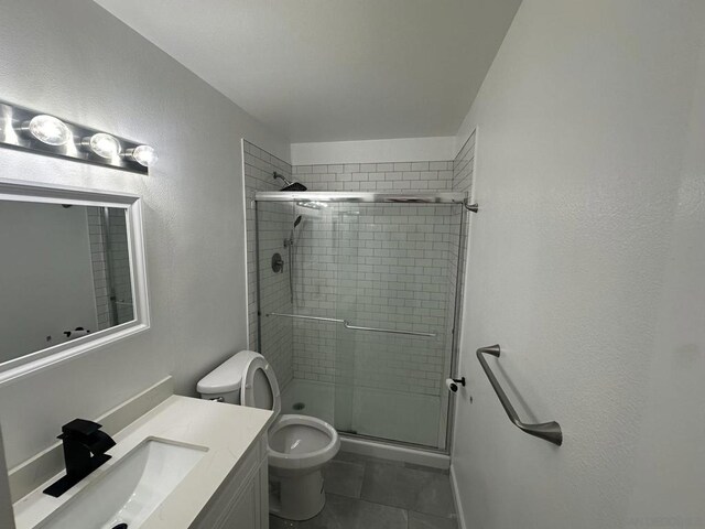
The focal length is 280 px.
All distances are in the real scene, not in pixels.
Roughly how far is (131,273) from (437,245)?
2.12 meters

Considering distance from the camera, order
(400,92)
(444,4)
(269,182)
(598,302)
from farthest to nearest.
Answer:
1. (269,182)
2. (400,92)
3. (444,4)
4. (598,302)

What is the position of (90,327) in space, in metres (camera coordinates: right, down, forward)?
(-1.02, 0.25, 1.08)

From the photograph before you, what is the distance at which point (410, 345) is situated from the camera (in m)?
2.43

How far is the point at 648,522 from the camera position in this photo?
1.39ft

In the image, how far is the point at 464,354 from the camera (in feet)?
5.99

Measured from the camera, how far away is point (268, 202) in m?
2.22

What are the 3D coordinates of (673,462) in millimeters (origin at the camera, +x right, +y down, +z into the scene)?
(439, 270, 381)

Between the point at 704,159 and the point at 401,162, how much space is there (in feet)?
7.81

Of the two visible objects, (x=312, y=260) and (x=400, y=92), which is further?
(x=312, y=260)

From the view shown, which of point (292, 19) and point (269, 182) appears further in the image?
point (269, 182)

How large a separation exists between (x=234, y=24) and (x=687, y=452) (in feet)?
5.67

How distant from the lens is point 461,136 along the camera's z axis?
2.20 meters

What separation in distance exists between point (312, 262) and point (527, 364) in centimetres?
208

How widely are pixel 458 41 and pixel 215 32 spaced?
41.6 inches

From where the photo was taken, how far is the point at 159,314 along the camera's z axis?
1349 mm

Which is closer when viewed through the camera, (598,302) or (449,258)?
(598,302)

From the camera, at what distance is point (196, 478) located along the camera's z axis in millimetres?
948

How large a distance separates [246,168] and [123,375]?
1.43m

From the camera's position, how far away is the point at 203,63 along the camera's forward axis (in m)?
1.42

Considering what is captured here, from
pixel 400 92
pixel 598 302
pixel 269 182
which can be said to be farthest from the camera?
pixel 269 182

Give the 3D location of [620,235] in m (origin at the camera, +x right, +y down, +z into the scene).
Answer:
(0.49, -0.05, 0.51)

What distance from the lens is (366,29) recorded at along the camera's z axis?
1.17 metres
